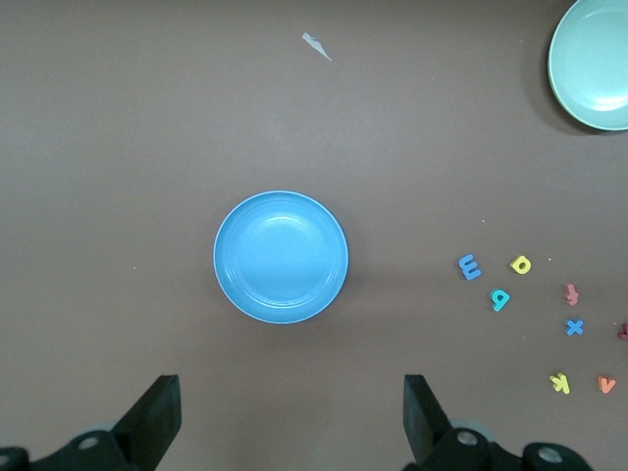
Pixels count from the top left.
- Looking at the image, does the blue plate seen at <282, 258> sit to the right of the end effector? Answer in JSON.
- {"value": false}
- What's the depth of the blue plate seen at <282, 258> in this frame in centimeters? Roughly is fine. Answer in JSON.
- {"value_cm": 58}
